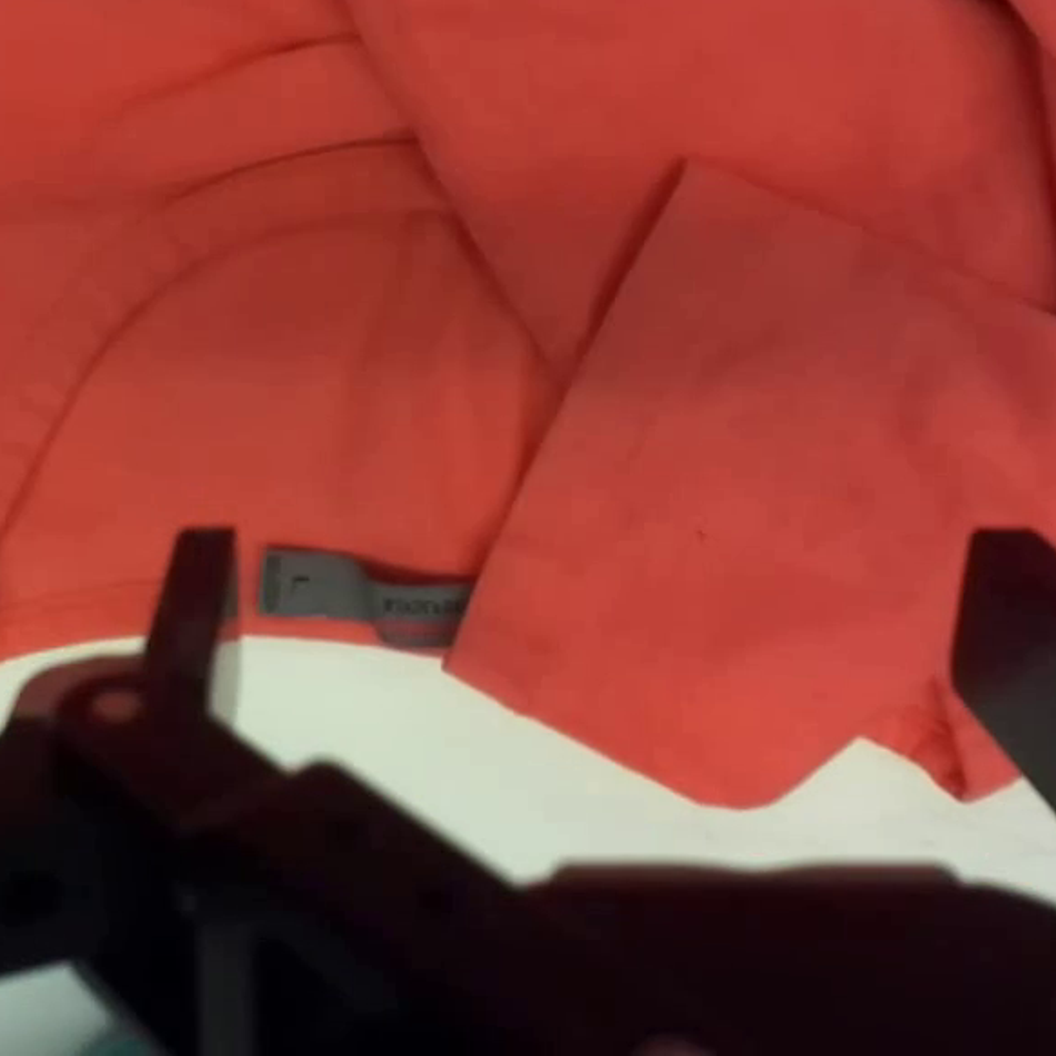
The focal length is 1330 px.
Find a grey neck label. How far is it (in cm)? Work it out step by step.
Location: (320, 586)
Opposite edges: (261, 578), (462, 620)
Apparent span = sqrt((462 - 261)**2 + (620 - 578)**2) = 205 px
Physical span ~ 3.9 cm
Depth = focal length * physical span / apparent span = 1330 * 3.9 / 205 = 25.3 cm
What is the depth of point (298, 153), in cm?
24.0
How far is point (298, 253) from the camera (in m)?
0.246
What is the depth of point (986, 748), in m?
0.252
